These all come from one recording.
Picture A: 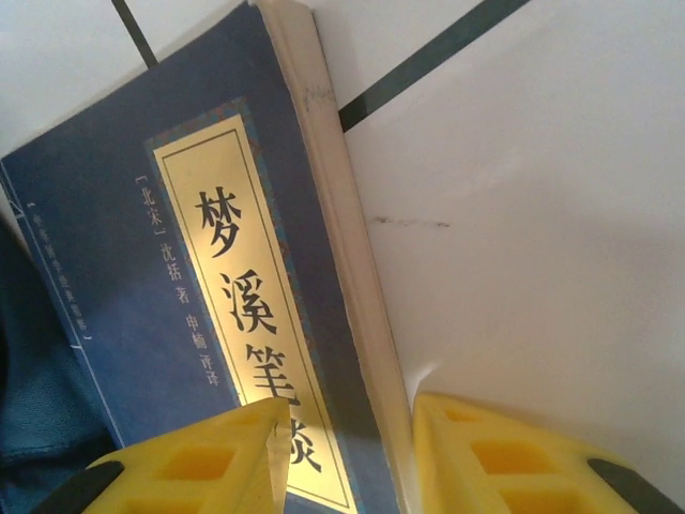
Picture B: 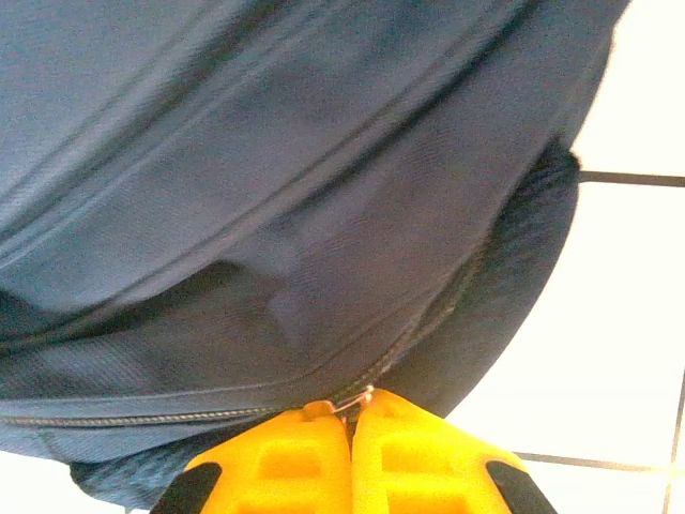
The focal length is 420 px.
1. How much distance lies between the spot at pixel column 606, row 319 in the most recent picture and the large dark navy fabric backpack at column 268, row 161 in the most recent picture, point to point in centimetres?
12.4
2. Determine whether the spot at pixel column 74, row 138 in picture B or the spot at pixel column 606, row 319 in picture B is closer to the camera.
spot at pixel column 74, row 138 in picture B
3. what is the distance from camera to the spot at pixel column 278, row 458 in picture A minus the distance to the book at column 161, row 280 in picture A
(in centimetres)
-2.8
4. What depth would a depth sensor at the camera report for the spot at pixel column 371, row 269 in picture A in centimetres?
8.4
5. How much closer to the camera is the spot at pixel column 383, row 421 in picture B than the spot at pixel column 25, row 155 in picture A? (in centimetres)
4.7
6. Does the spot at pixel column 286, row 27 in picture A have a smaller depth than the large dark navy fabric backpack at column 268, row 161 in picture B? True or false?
true
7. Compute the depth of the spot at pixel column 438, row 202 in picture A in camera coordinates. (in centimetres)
7.5
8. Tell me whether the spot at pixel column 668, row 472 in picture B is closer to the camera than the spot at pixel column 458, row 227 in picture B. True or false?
false
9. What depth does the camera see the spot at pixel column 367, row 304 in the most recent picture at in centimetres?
10.0
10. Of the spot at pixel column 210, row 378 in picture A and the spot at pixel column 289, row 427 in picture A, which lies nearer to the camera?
spot at pixel column 289, row 427 in picture A
